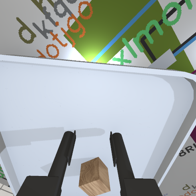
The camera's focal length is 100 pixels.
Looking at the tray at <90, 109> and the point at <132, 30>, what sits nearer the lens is the point at <132, 30>.
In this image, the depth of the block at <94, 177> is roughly 0.122m.
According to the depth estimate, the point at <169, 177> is 0.174m from the camera.
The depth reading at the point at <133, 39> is 0.094m.
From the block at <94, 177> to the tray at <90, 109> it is 0.084m.
